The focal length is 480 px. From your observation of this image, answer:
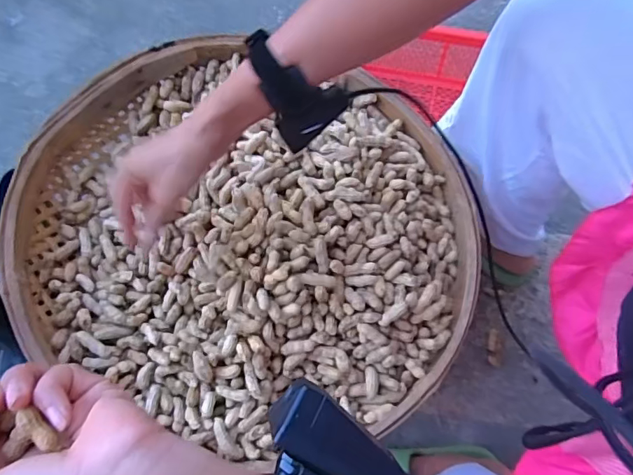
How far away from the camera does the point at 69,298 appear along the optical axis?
537 millimetres

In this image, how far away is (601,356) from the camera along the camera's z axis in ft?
1.820

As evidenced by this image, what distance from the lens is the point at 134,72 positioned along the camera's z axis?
1.973 ft

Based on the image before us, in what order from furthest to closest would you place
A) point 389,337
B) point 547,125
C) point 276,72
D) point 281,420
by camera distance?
point 389,337, point 547,125, point 276,72, point 281,420

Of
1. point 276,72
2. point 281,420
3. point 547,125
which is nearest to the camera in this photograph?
point 281,420

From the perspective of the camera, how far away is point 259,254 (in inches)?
20.60

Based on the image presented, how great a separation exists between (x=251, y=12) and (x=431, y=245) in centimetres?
86.8

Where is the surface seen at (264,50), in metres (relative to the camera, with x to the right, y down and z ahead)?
(-0.040, -0.143, 0.385)

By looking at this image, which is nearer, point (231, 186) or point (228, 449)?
point (228, 449)

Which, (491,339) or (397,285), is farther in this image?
(491,339)

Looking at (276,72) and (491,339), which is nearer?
(276,72)

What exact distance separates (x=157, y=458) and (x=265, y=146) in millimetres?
437

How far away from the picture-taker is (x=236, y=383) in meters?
0.497

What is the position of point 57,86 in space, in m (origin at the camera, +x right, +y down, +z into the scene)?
(-0.593, -0.343, 1.132)

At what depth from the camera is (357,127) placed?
595 mm

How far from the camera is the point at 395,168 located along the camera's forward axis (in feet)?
1.911

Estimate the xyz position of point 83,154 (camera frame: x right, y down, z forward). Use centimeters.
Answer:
(-29.3, -10.3, 61.4)

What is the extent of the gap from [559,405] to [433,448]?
0.667 ft

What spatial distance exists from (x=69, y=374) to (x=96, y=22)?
4.019 ft

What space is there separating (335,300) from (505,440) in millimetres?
407

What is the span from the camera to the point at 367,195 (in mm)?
569

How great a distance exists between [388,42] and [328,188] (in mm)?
212

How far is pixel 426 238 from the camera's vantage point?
22.51 inches
